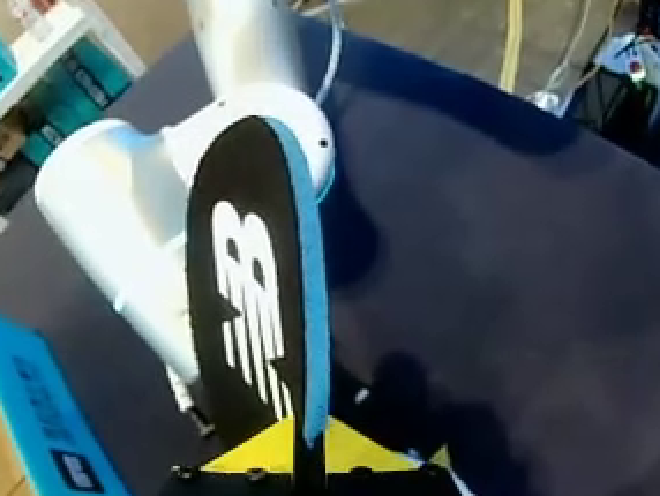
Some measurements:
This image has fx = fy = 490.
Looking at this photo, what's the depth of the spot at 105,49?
around 55.5 inches
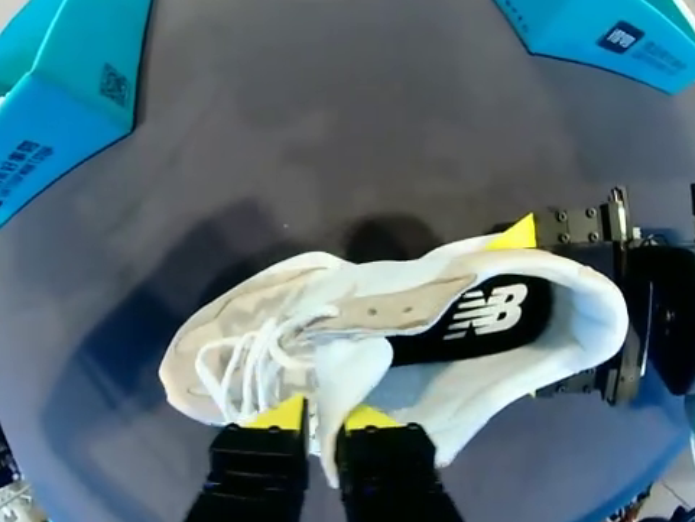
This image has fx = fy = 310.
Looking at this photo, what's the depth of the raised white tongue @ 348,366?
around 4.5 inches
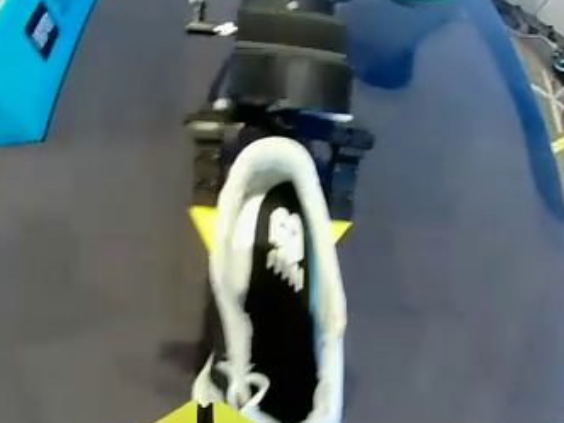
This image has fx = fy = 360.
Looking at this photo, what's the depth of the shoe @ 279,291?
around 9.8 inches
